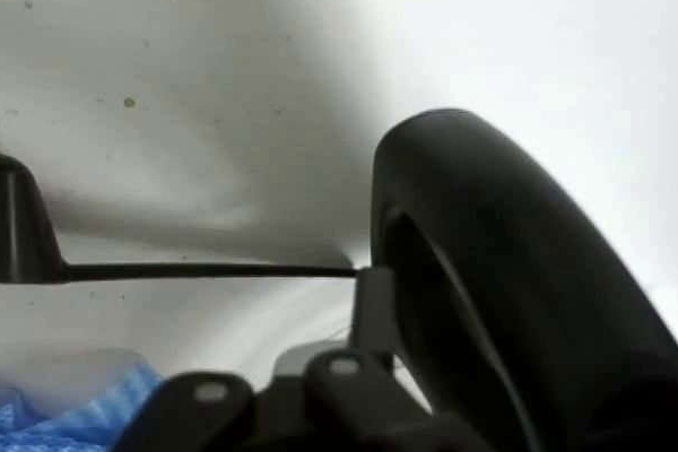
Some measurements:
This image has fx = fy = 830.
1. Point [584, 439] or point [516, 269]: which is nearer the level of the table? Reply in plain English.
It's point [516, 269].
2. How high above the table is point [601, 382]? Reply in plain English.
It's 11.0 centimeters up.
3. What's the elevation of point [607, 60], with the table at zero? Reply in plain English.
Its height is 0.0 centimeters.
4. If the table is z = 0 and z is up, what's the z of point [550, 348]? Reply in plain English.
Its height is 10.1 centimeters.
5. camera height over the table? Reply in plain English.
It's 21.5 centimeters up.
